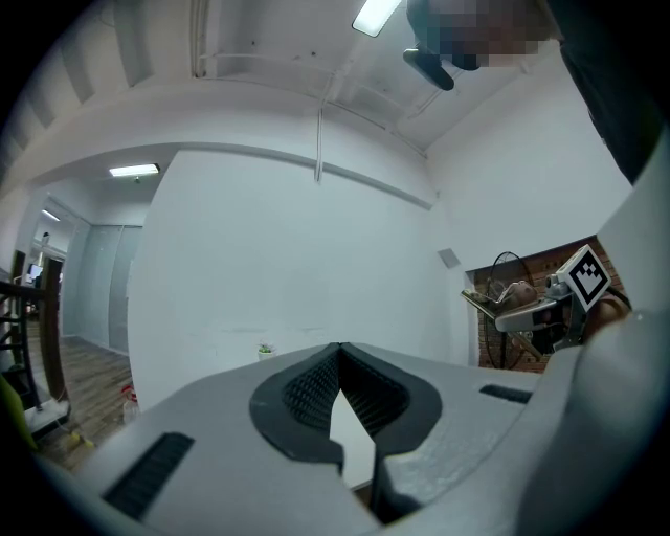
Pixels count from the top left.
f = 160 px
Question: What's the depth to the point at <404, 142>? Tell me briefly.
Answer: The depth is 1.60 meters.

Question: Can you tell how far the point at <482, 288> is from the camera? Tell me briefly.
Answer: Approximately 1.26 meters.

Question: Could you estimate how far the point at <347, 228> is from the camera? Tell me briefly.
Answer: I'd say 1.03 meters.

